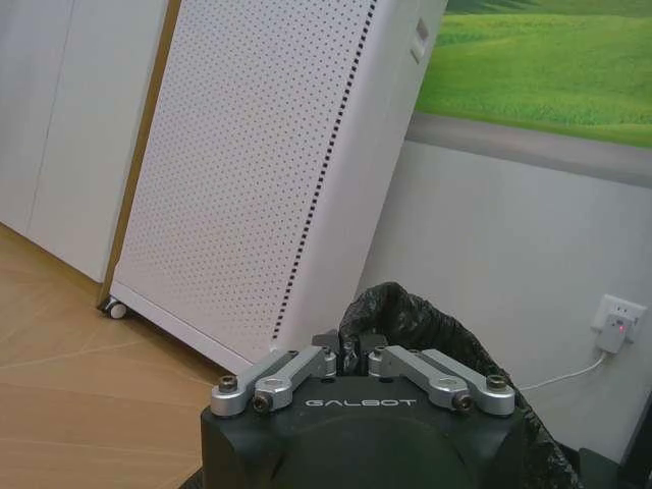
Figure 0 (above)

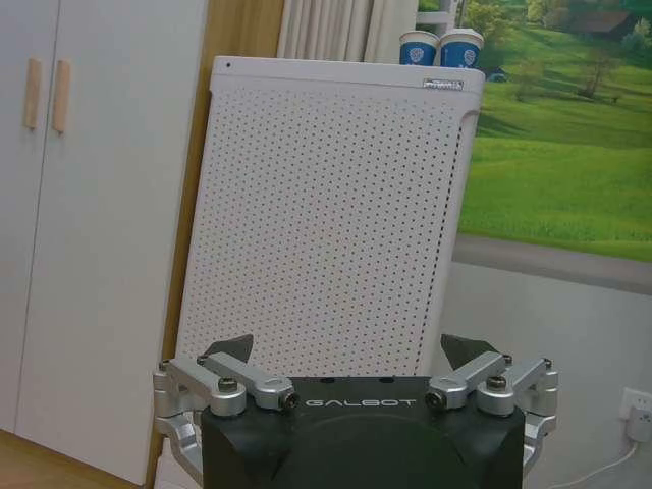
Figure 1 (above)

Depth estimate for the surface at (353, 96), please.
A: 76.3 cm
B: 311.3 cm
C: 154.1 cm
A
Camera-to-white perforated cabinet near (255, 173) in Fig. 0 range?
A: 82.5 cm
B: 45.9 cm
A
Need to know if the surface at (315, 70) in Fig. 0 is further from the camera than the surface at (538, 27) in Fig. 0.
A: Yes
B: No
B
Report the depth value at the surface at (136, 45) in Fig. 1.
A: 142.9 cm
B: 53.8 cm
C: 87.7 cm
C
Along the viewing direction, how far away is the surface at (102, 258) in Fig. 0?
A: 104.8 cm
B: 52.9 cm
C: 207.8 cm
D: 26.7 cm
A
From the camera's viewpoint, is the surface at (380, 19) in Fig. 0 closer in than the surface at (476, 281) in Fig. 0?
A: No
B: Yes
B
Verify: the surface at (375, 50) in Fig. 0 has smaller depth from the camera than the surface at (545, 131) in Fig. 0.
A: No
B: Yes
B
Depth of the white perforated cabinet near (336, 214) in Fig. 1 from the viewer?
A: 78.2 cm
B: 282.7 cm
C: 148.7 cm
A
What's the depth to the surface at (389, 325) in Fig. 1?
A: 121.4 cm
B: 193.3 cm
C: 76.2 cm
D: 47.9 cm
C
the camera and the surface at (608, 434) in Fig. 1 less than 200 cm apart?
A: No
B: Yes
B
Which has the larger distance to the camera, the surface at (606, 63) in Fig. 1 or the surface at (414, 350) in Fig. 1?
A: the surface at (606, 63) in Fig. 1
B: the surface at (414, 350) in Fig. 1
A
